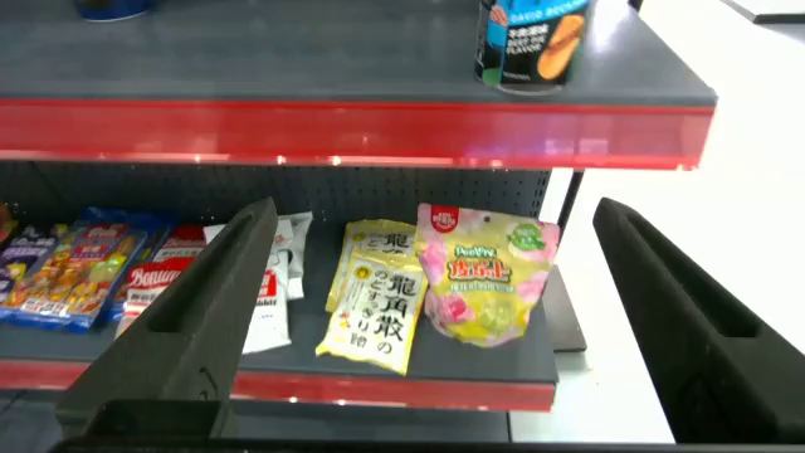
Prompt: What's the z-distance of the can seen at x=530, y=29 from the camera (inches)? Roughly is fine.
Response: The can seen at x=530, y=29 sits about 9 inches away.

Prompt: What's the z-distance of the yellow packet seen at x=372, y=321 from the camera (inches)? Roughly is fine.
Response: The yellow packet seen at x=372, y=321 sits about 24 inches away.

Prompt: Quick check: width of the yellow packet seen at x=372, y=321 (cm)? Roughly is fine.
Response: The yellow packet seen at x=372, y=321: about 12 centimeters.

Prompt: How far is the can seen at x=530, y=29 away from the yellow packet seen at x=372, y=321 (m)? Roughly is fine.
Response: My estimate is 0.47 meters.

